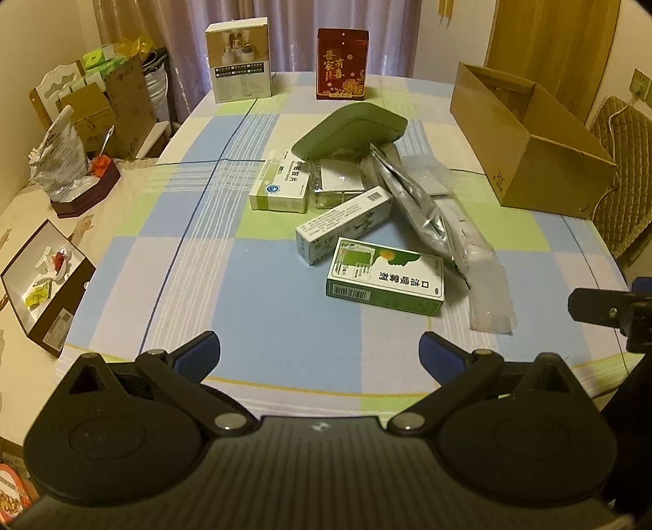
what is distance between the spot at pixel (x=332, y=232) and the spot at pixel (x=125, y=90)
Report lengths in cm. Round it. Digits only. 120
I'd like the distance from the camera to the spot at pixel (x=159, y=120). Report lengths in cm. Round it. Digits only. 133
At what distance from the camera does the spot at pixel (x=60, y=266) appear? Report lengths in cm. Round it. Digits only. 61
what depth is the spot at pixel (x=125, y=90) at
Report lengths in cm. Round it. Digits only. 90
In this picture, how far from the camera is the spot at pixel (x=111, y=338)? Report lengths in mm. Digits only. 260
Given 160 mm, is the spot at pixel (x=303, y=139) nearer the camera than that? no
